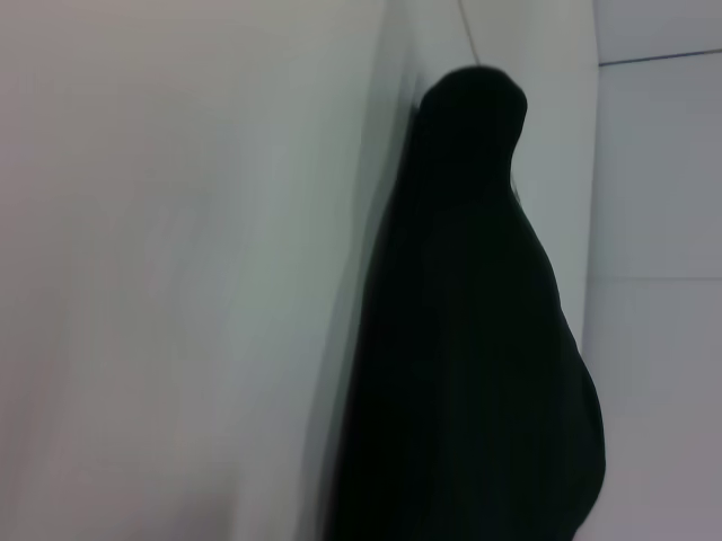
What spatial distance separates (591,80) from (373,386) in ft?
2.87

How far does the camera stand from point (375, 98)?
270 mm

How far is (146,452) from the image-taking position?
150 millimetres

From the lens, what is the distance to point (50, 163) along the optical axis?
12.8cm

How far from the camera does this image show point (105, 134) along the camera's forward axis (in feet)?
0.46

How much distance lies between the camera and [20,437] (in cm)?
12.1

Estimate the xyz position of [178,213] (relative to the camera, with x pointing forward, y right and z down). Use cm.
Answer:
(16.0, -4.0, -1.4)

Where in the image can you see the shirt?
(474, 338)

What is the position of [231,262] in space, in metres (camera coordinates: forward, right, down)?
(0.179, -0.032, -0.003)

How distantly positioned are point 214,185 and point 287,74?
5.3cm

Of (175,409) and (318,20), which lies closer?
(175,409)

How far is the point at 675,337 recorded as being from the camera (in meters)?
0.89

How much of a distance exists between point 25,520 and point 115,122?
0.256ft

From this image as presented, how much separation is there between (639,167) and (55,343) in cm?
101.7

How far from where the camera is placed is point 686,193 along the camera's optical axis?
968 millimetres

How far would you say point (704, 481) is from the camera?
813mm

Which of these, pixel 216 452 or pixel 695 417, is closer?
pixel 216 452
